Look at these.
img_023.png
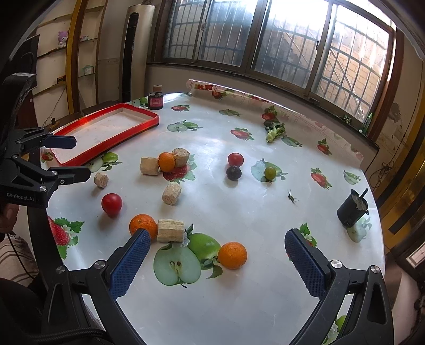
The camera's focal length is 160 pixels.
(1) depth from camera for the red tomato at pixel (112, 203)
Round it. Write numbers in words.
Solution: Seven inches.
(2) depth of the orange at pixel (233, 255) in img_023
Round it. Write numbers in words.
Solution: Seven inches.
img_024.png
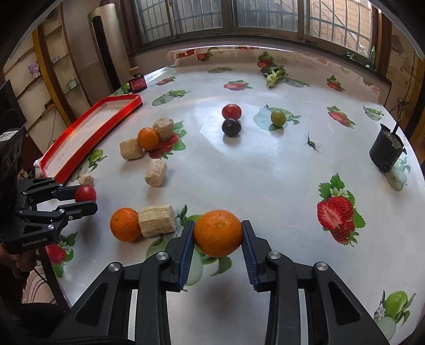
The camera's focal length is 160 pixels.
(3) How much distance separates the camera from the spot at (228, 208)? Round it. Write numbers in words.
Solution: Seven inches.
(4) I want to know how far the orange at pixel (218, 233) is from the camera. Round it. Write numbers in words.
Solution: Four inches.
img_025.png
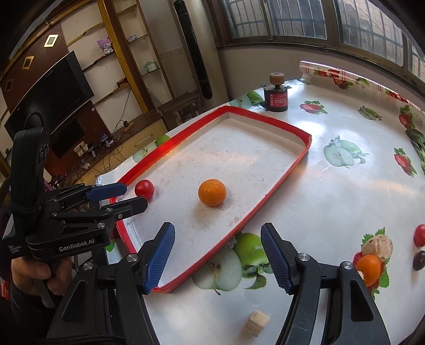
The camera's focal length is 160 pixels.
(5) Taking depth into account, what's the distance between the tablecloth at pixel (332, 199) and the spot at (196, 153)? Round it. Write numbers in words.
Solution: Nine inches.
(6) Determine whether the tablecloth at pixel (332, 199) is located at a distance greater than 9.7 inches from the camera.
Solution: No.
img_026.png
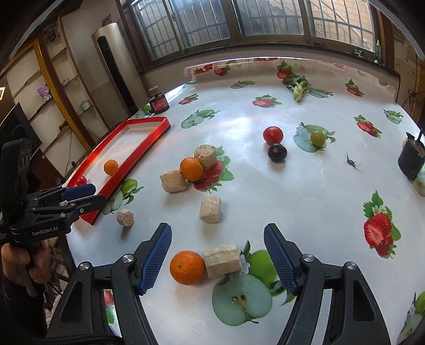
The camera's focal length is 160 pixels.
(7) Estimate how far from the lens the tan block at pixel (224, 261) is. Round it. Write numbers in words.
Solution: Five inches.
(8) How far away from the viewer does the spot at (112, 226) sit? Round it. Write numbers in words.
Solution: Nine inches.
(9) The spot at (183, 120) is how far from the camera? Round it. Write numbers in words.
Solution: Fifteen inches.
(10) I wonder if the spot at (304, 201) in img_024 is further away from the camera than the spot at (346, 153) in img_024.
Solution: No.
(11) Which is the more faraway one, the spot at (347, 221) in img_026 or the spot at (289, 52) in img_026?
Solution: The spot at (289, 52) in img_026.
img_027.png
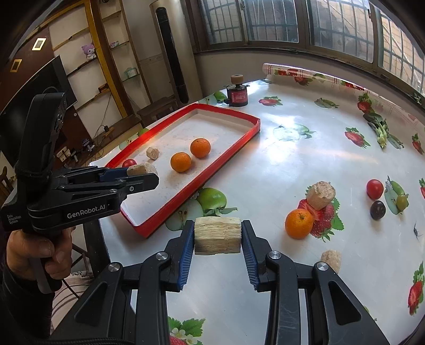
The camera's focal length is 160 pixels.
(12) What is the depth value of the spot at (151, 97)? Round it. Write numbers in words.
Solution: Seventy-one inches.
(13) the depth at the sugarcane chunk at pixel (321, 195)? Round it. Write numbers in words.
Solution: Seven inches.
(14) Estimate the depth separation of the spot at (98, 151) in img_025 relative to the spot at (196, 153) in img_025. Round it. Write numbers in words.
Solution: Forty-five inches.
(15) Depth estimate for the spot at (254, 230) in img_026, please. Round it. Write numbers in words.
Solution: Seven inches.
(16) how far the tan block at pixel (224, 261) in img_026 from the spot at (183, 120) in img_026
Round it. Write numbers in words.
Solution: Fourteen inches.
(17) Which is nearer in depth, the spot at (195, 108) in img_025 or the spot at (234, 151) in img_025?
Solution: The spot at (234, 151) in img_025.
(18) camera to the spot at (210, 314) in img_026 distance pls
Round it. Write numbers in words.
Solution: Five inches.
